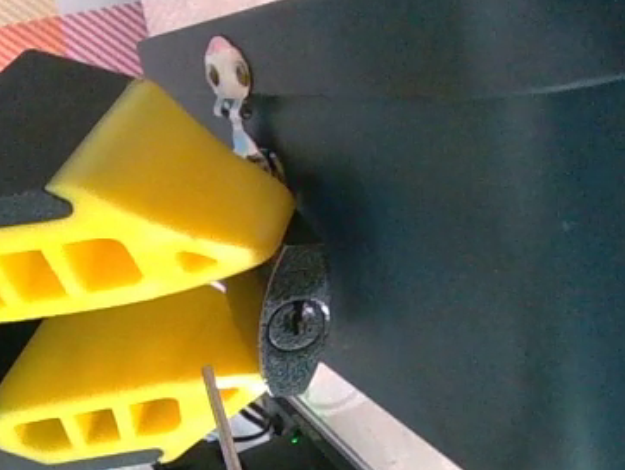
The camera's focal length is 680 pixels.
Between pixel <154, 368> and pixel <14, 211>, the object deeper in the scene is pixel <154, 368>.
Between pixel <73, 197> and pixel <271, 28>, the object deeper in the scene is pixel <271, 28>.
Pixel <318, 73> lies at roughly 11.4 cm from the camera.
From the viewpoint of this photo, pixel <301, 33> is 11.6 cm away.
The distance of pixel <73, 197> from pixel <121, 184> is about 0.8 cm.
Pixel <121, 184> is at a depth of 10.4 cm.
